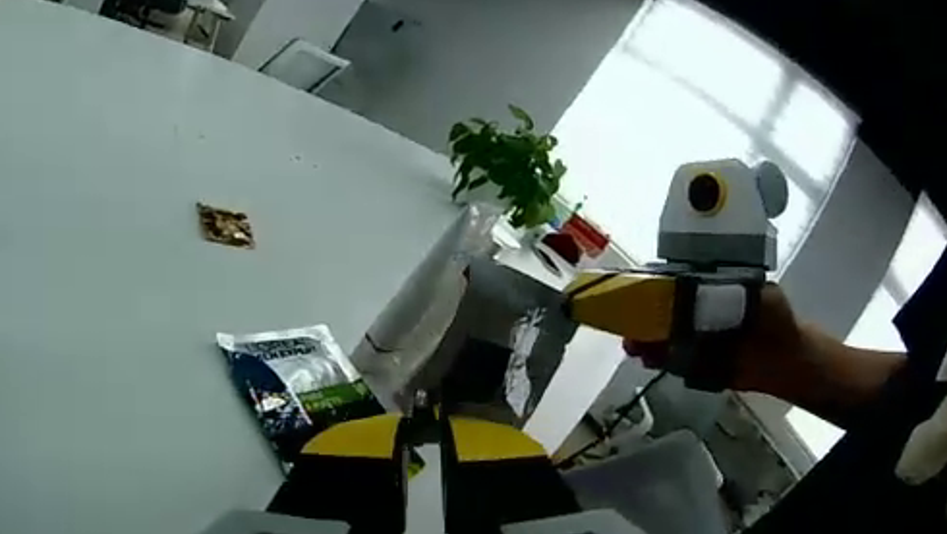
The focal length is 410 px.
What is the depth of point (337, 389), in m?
0.315
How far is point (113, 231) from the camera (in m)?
0.289
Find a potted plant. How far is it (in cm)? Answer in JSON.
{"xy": [509, 161], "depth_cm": 109.4}
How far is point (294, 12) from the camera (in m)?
2.560
